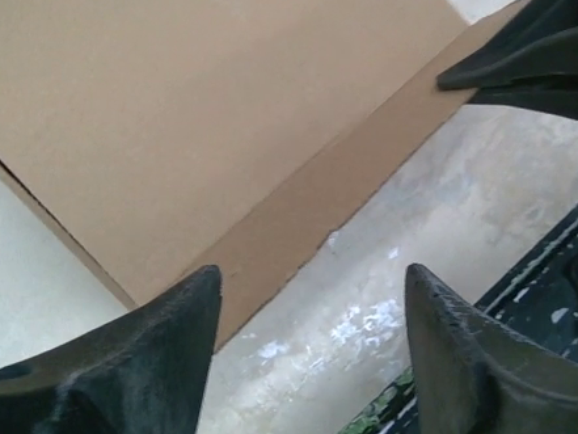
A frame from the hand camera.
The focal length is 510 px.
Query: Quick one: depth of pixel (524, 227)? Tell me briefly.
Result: Looks like 15.8 inches.
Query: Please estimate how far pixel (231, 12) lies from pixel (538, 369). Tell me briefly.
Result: Around 9.9 inches.
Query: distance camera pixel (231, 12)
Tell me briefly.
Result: It's about 10.8 inches away.
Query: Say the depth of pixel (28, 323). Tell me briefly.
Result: The camera is 11.7 inches from pixel (28, 323).
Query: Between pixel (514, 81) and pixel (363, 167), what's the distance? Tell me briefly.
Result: It's about 3.1 inches.
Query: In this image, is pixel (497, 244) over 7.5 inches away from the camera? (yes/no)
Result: yes
